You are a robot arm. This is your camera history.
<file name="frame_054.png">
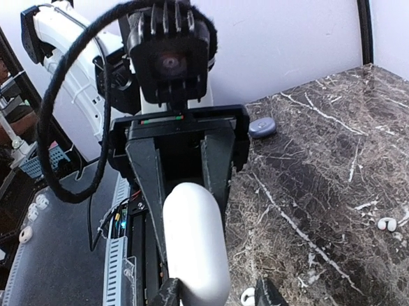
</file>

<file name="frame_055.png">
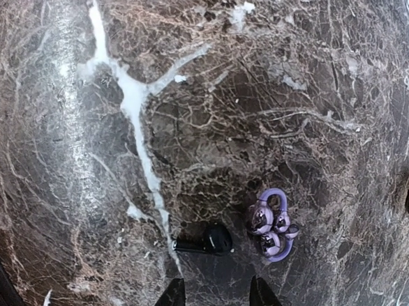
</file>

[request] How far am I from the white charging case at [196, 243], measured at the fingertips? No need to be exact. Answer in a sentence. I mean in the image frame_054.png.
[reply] Distance from the claw tips to the white charging case at [196, 243] is estimated at 24 mm.
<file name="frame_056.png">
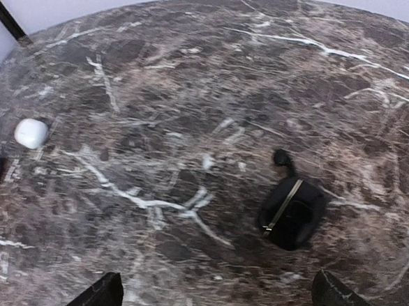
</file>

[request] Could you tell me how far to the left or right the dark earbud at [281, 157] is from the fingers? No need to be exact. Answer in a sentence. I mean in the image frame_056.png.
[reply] For the fingers to line up with the dark earbud at [281, 157], the hand should shift 53 mm right.
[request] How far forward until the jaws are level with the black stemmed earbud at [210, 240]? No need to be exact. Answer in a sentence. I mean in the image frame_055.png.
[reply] In the gripper's forward direction, the gap from the tips to the black stemmed earbud at [210, 240] measures 29 mm.
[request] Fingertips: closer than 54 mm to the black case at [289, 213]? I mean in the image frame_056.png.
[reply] Nope
